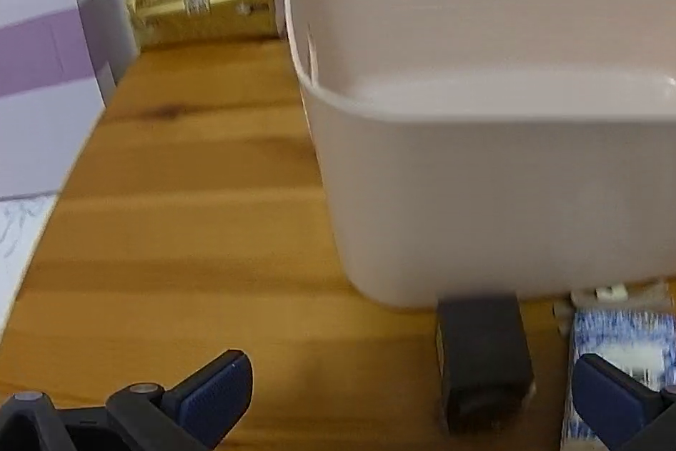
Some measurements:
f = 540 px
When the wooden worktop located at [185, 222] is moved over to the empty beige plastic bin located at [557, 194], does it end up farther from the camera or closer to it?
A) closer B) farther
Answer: A
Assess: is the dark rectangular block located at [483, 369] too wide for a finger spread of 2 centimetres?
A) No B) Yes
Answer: B
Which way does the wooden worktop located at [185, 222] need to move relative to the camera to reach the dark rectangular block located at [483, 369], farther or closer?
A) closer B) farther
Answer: A
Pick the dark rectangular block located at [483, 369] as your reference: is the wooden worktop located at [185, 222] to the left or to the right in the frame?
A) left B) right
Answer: A
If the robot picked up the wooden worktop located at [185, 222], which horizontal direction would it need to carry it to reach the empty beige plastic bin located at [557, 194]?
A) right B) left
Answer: A
